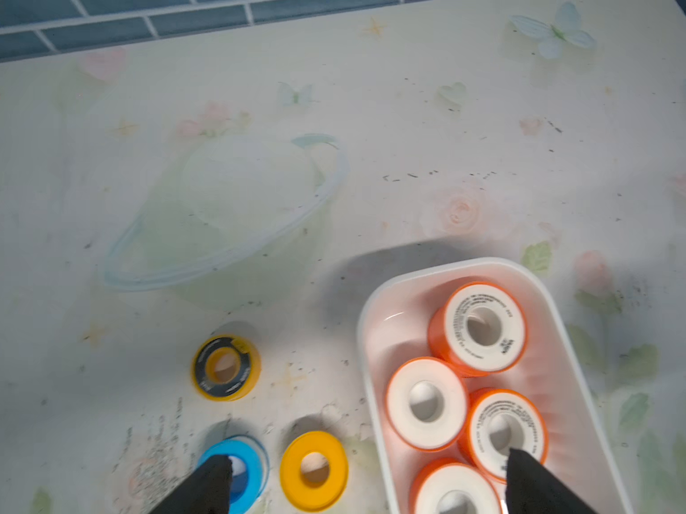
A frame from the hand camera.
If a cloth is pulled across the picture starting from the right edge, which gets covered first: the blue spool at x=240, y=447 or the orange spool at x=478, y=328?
The orange spool.
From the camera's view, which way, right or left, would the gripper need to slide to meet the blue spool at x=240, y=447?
Left.
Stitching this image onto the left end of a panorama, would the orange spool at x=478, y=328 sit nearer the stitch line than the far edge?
Yes.
